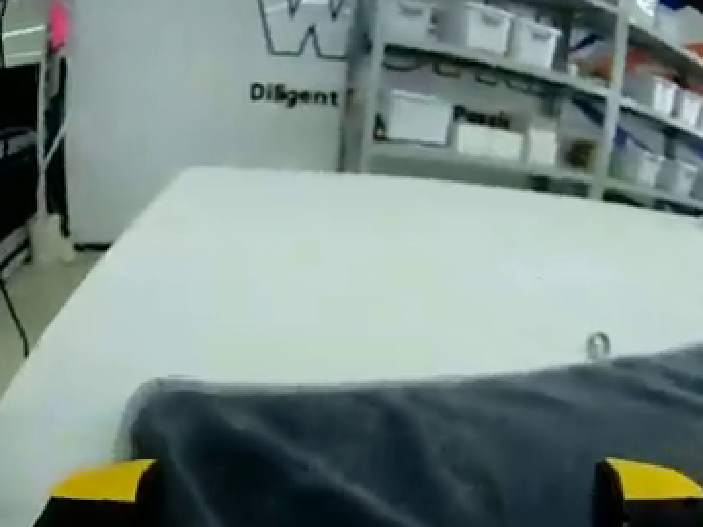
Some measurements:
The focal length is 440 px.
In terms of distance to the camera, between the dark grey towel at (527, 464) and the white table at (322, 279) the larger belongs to the white table.
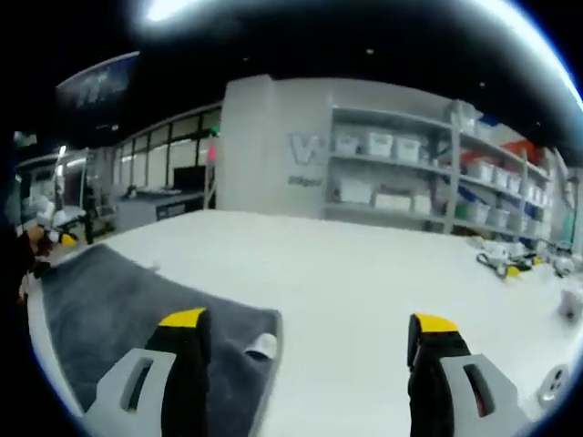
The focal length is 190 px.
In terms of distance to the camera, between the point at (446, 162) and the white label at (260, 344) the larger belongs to the point at (446, 162).
